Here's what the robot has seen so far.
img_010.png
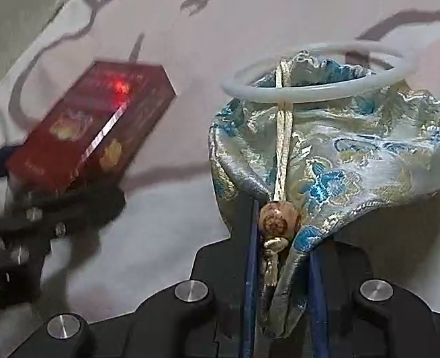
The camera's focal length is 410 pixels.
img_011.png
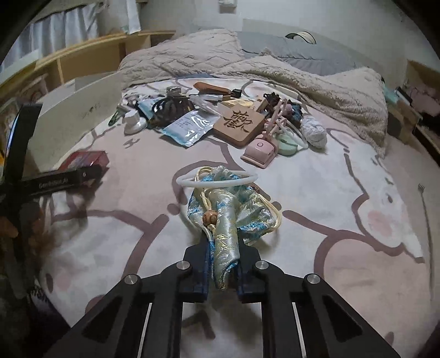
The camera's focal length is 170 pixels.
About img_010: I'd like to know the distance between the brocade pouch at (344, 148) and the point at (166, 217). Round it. 8 cm
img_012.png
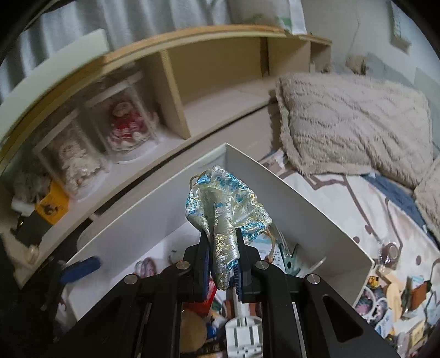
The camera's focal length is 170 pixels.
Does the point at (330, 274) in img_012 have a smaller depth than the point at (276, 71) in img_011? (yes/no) yes
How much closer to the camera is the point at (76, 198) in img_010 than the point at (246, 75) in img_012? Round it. 54 cm
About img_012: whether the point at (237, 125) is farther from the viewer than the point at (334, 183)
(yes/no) yes
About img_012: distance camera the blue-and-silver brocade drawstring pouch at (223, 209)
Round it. 11 cm
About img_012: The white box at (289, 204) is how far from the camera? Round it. 21 cm
